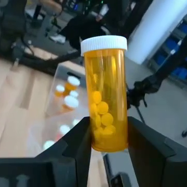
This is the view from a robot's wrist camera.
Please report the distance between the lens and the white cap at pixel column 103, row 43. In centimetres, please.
The distance between the lens and the white cap at pixel column 103, row 43 is 9.5 cm.
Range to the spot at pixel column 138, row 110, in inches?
The estimated depth of the spot at pixel column 138, row 110 from the camera is 109.2 in.
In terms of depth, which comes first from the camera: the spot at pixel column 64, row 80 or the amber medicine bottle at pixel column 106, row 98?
Of the spot at pixel column 64, row 80 and the amber medicine bottle at pixel column 106, row 98, nearest the camera position is the amber medicine bottle at pixel column 106, row 98.
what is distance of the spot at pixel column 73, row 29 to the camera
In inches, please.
The camera is separated from the spot at pixel column 73, row 29 by 91.4 in.
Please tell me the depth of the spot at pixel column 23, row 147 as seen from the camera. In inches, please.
The depth of the spot at pixel column 23, row 147 is 15.3 in.
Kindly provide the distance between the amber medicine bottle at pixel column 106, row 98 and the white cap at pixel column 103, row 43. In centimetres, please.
The distance of the amber medicine bottle at pixel column 106, row 98 from the white cap at pixel column 103, row 43 is about 3.1 cm.
